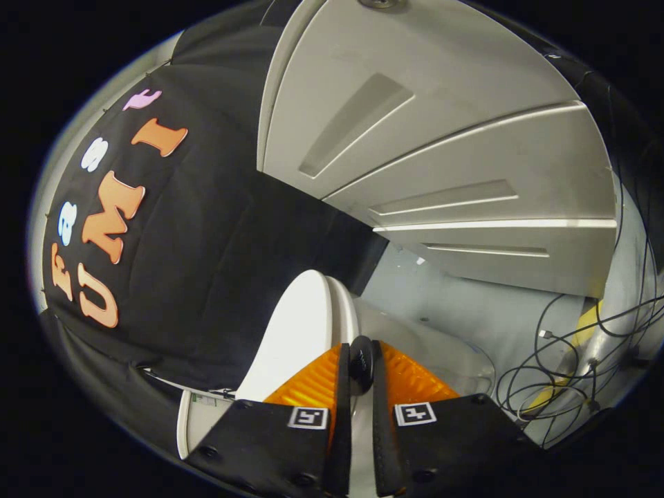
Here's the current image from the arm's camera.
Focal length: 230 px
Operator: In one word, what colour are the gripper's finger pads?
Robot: Orange
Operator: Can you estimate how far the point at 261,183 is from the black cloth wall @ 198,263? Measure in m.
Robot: 0.490
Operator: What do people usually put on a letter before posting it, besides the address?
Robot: A postage stamp
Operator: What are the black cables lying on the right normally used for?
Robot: Carrying power or signals
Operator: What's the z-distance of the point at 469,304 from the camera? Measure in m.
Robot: 0.431
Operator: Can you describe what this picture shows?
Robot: A wide-angle view from above a gripper shows a white, toilet-like object with a lid, a grey panelled surface, loose black cables, and a black cloth backdrop with colourful letters.
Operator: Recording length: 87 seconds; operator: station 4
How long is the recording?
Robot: The recording is 87 seconds long.
